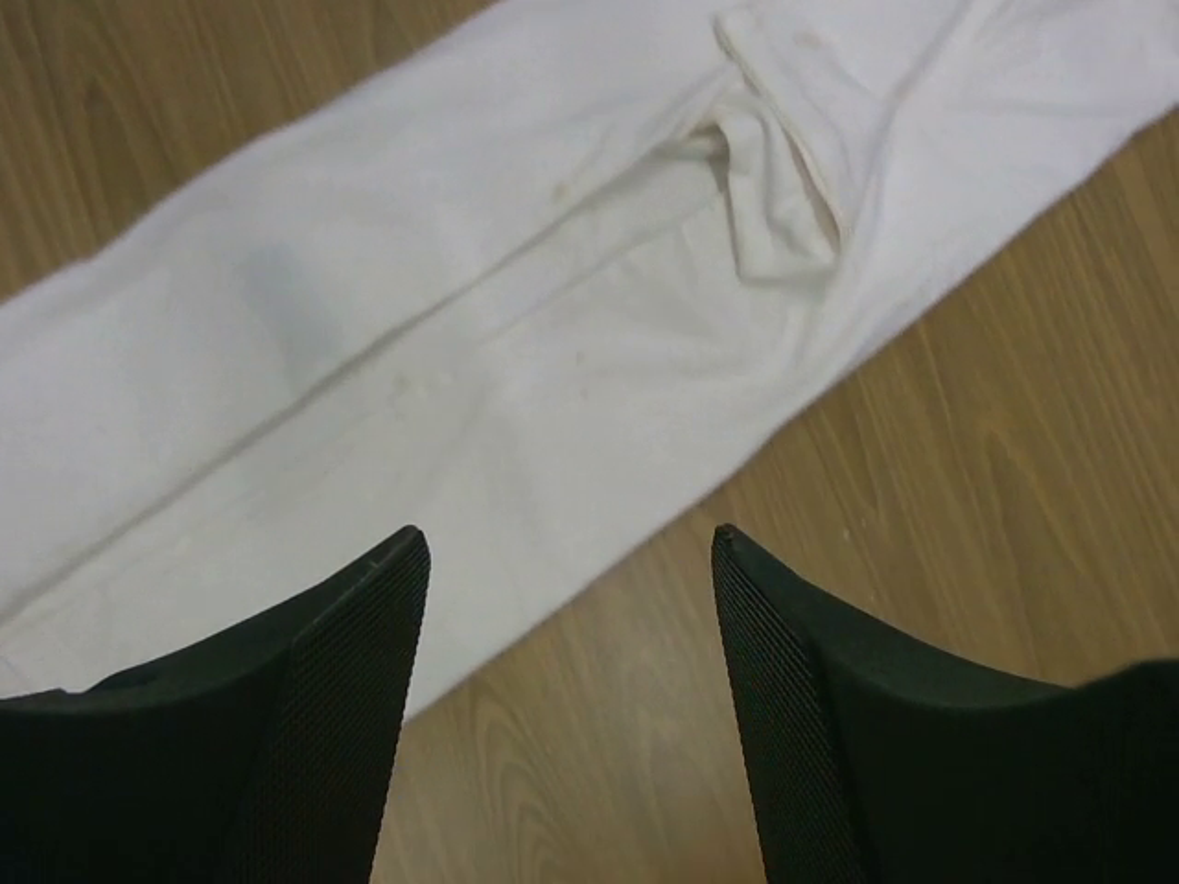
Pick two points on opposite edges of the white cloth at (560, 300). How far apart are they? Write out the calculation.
Real size ~ 24.7 cm
Endpoints: (404, 64), (692, 501)
Size in the image = sqrt((692 - 404)**2 + (501 - 64)**2) = 523 px
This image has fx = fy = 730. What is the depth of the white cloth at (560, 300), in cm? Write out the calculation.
Depth = focal length * real size / size in the image = 730 * 24.7 / 523 = 34.5 cm
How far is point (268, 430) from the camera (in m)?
0.33
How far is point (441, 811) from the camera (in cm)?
32.1
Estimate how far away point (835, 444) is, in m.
0.35
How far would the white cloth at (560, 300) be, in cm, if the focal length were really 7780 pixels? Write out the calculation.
Depth = focal length * real size / size in the image = 7780 * 24.7 / 523 = 367.4 cm
